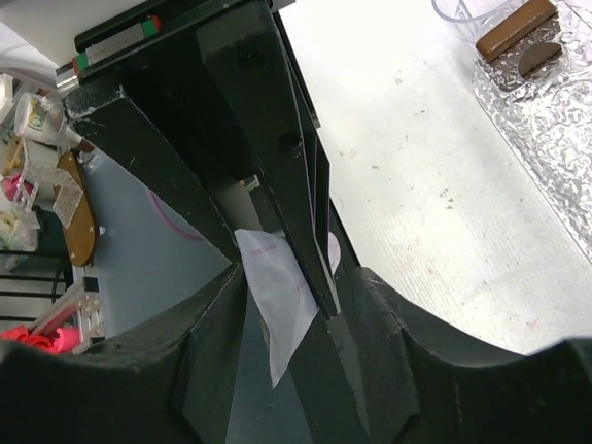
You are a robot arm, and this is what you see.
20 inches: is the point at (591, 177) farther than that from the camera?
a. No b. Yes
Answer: a
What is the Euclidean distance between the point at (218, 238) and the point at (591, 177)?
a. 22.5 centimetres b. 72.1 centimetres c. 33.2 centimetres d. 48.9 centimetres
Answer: c
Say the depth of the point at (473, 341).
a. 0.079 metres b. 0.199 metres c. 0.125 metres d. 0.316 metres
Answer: a
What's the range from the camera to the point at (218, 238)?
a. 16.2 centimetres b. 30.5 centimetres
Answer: a
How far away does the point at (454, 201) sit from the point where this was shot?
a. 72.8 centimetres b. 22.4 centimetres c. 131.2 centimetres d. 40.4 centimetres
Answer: d
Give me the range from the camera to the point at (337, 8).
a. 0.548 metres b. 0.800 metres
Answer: a
